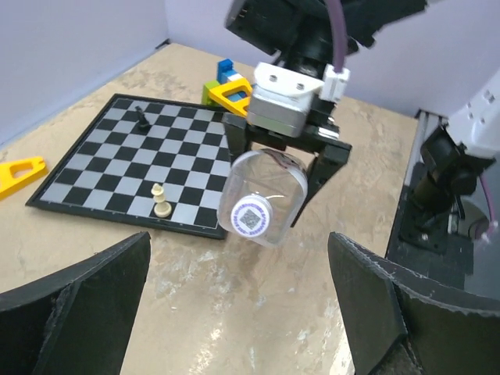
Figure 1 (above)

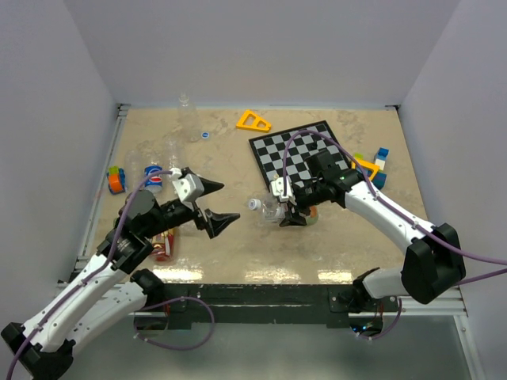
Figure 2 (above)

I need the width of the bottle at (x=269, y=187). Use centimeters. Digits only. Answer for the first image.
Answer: 7.0
